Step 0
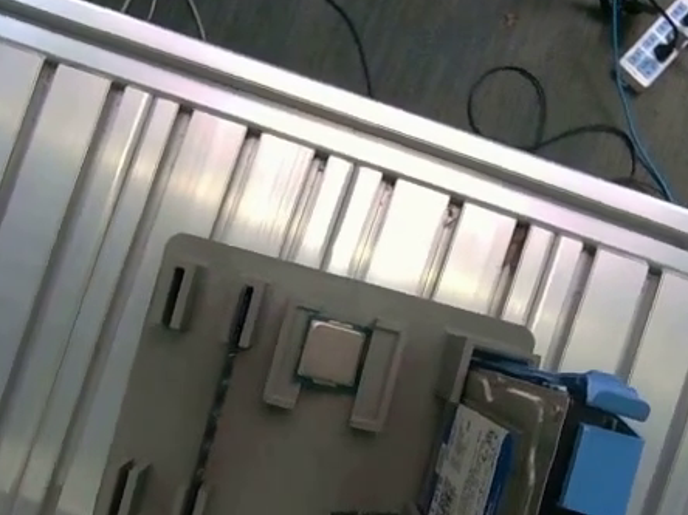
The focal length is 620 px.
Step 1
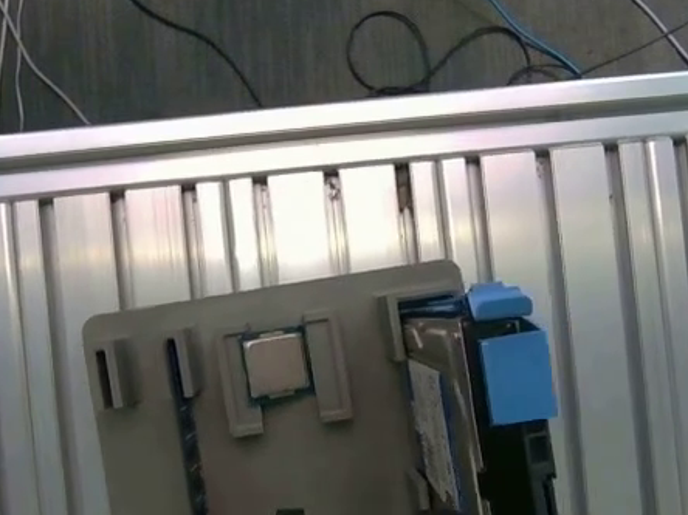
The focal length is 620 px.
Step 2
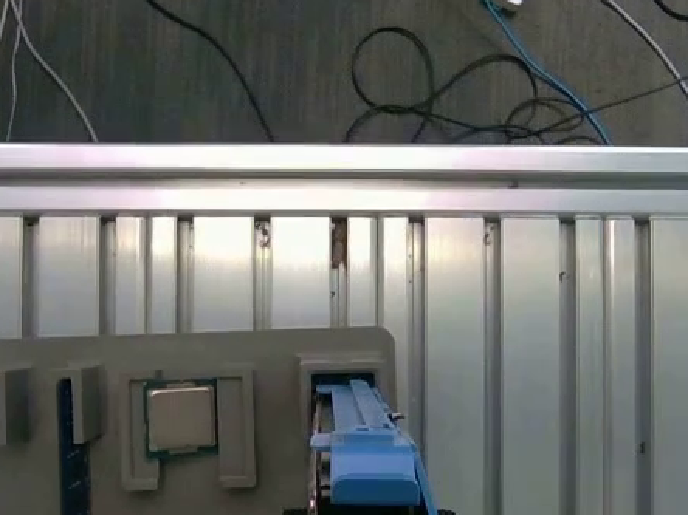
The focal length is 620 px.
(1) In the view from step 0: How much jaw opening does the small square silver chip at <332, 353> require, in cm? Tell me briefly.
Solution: Maybe 3 centimeters.
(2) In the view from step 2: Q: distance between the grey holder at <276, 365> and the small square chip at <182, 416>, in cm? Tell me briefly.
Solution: roughly 5 centimeters
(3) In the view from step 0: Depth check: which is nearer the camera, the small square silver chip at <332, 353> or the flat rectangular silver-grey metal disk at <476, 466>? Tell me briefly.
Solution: The flat rectangular silver-grey metal disk, it seems.
